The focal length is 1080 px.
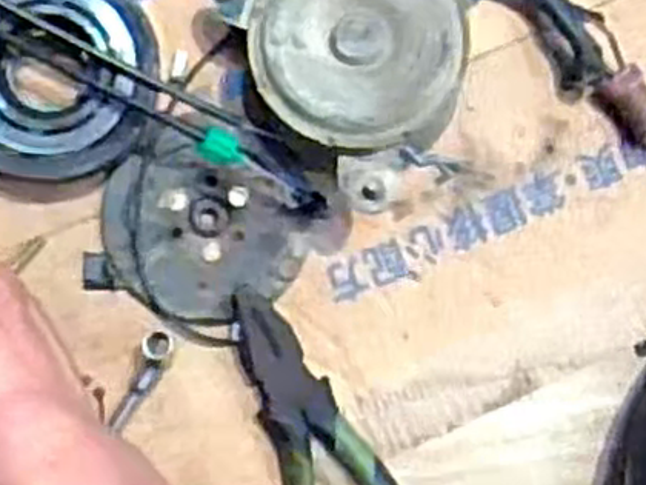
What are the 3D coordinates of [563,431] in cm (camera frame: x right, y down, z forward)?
(12.7, 9.9, 58.1)

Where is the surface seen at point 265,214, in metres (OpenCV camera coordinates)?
(-0.029, -0.014, 0.534)

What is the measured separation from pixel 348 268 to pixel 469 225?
0.068 meters

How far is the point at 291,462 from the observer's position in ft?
1.745

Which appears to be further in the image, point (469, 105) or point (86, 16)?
point (469, 105)

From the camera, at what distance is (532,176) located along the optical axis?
56.6cm

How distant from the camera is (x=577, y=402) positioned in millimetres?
579

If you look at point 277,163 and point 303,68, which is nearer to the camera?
point 303,68

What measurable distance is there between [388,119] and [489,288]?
0.130 meters

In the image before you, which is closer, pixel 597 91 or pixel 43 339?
pixel 43 339

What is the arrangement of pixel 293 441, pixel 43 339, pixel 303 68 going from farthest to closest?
pixel 293 441
pixel 303 68
pixel 43 339

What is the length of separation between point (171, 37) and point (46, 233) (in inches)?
4.59

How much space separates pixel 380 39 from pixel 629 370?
230mm

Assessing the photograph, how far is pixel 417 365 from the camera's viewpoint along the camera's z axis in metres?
0.561

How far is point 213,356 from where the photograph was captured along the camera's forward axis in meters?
0.539

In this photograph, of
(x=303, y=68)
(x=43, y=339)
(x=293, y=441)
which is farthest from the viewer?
(x=293, y=441)

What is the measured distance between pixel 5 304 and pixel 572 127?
316 mm

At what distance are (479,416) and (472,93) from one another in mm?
172

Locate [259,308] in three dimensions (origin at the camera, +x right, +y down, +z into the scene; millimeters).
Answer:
(-31, 32, 528)

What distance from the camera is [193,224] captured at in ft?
1.742

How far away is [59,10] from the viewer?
49.4 cm

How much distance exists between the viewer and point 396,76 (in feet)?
1.568

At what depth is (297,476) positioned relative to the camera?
1.749 ft
